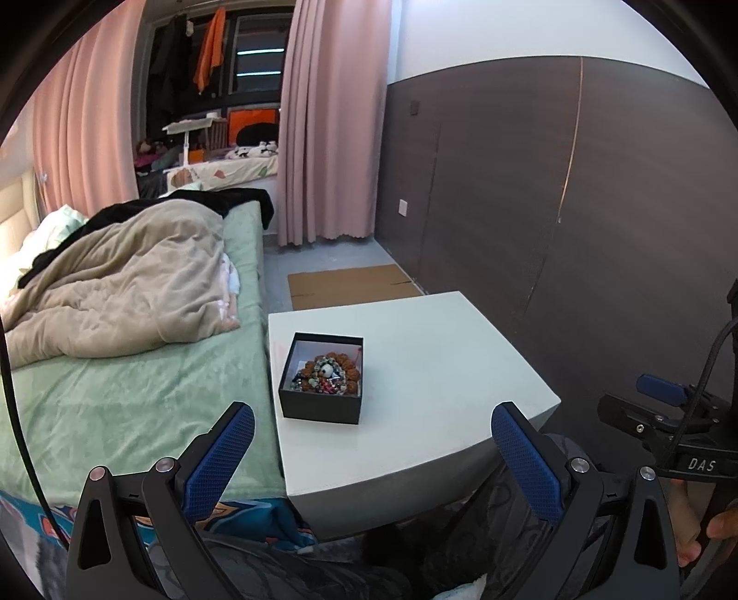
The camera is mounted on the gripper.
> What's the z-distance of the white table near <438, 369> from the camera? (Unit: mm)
455 mm
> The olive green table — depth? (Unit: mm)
I can't see the olive green table here.
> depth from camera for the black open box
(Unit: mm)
335 mm
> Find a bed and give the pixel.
<139, 383>
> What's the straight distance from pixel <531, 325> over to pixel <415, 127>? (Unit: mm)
1186 mm
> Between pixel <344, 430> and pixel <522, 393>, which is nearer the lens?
pixel <344, 430>
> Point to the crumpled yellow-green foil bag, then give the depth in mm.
I can't see the crumpled yellow-green foil bag here.
